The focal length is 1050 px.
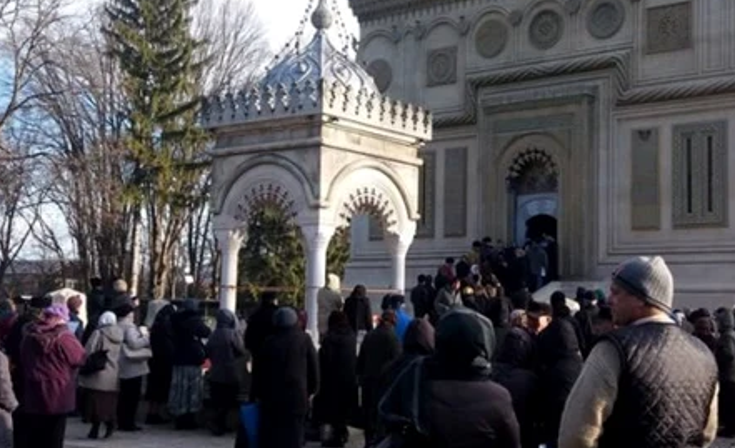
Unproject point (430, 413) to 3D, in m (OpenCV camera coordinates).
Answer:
(0.25, 0.74, 4.10)

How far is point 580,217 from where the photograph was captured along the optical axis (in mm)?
25153

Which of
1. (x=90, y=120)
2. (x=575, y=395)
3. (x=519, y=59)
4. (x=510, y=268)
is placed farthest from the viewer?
(x=90, y=120)

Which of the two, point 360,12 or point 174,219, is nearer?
point 360,12

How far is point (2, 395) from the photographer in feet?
27.9

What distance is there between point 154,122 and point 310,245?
22.2 m

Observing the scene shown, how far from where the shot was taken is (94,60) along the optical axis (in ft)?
122

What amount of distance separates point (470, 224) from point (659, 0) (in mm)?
7242

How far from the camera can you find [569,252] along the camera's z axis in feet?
82.8

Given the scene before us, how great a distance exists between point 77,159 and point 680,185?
771 inches

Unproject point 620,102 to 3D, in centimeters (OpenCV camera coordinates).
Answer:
(597, -287, 2453)

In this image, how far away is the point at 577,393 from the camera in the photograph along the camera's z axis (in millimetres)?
3733

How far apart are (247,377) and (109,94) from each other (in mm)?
25110

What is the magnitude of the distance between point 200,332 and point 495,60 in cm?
1549

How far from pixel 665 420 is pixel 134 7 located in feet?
118

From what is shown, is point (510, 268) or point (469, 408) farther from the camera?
point (510, 268)

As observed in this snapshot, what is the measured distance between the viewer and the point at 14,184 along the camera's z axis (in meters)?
35.3

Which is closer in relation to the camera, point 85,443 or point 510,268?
point 85,443

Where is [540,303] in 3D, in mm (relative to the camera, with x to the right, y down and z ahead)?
(1395, 645, 8414)

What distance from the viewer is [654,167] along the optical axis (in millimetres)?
24031

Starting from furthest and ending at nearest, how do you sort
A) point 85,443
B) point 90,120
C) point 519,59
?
point 90,120, point 519,59, point 85,443

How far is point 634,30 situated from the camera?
80.4 feet

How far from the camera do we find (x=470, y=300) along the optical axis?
13.5 m
